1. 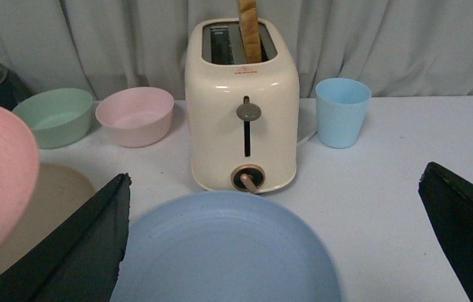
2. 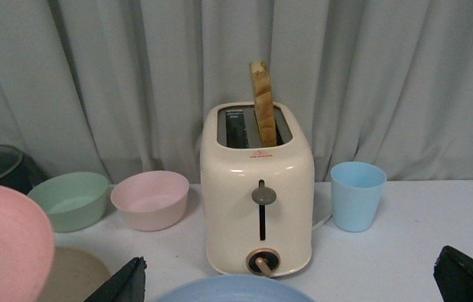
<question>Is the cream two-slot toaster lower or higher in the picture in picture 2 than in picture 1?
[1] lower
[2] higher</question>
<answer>[1] lower</answer>
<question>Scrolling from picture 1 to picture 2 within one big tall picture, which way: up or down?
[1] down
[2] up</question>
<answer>[2] up</answer>
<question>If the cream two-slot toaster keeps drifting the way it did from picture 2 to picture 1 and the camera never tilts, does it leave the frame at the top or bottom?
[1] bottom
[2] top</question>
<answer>[2] top</answer>
